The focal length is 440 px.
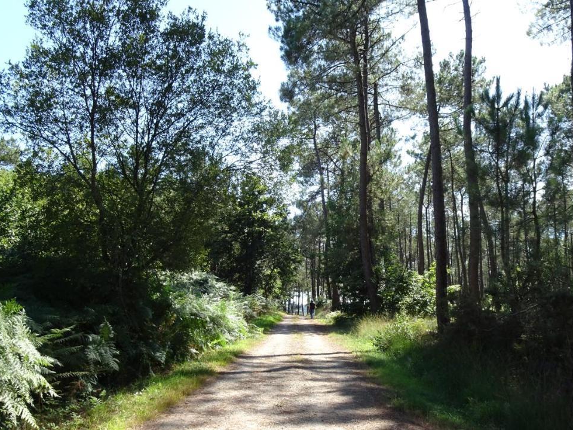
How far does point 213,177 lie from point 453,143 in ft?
52.8

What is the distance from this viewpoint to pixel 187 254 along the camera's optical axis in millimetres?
11055

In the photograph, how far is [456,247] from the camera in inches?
1582

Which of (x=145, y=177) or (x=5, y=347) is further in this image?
(x=145, y=177)

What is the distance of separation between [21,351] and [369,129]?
2124cm

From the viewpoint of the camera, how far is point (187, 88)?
1092 centimetres

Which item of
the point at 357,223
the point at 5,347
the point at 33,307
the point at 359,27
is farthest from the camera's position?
the point at 357,223

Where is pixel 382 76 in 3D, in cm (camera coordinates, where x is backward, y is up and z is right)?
(-1966, 625, 432)

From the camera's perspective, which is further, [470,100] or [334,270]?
[334,270]

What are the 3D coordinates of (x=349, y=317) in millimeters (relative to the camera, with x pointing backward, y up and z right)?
(-22843, -5334, 3320)

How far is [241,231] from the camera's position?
100 feet

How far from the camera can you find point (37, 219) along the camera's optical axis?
10.5m

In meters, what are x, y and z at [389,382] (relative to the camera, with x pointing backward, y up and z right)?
(-8.13, -3.12, 1.93)

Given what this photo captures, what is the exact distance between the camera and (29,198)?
11136mm

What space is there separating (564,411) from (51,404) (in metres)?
6.76

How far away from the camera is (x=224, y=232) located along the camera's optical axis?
29735 millimetres

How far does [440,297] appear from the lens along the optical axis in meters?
11.5

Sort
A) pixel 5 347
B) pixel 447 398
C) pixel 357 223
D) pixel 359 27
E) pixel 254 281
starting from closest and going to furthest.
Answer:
pixel 5 347
pixel 447 398
pixel 359 27
pixel 357 223
pixel 254 281

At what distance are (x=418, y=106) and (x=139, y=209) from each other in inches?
574

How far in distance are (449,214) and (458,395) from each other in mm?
41395

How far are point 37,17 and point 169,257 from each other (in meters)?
5.90

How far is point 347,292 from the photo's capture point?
22772 millimetres
